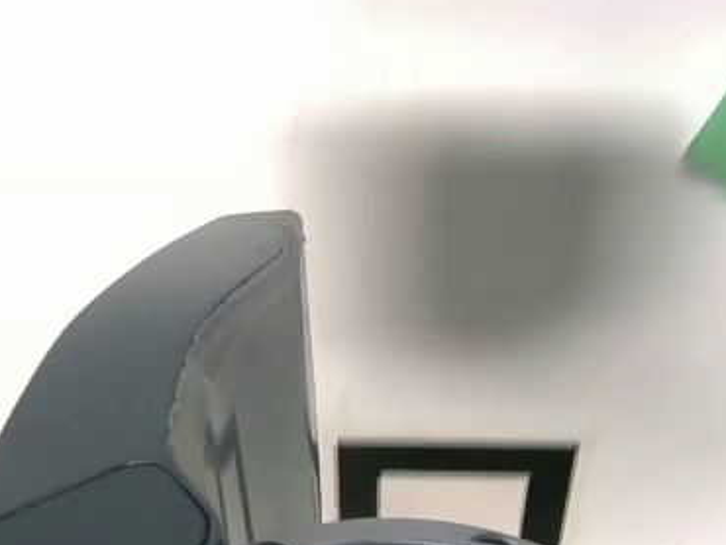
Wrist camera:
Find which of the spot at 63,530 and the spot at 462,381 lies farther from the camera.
The spot at 462,381

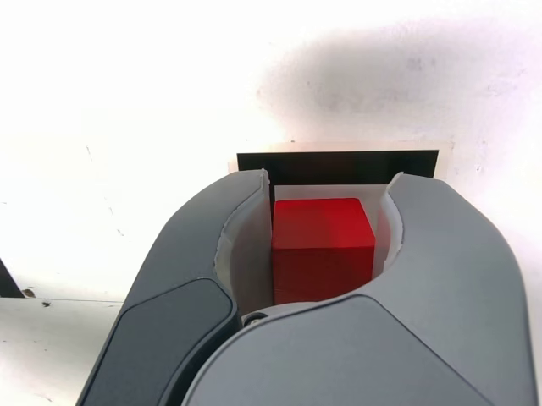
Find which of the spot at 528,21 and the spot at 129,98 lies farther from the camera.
The spot at 129,98

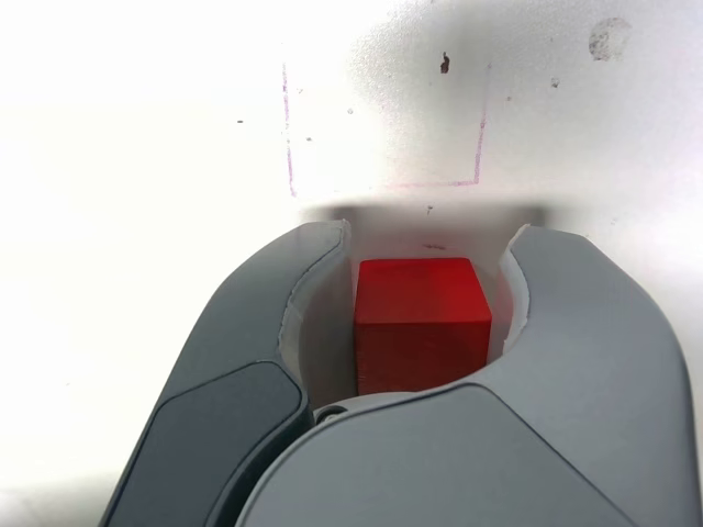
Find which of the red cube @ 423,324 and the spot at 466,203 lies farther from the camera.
The spot at 466,203

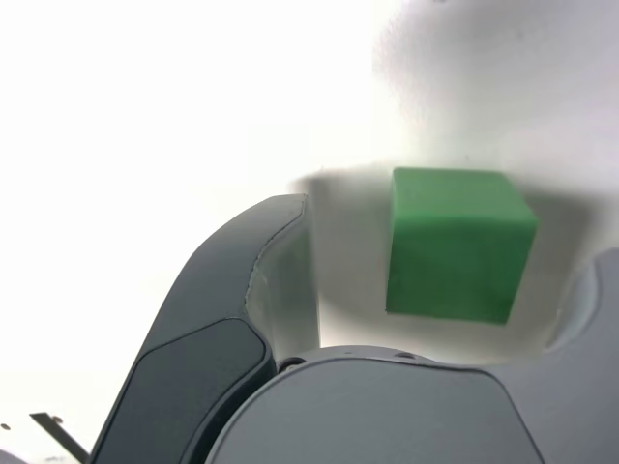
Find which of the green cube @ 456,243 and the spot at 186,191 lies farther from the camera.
The spot at 186,191

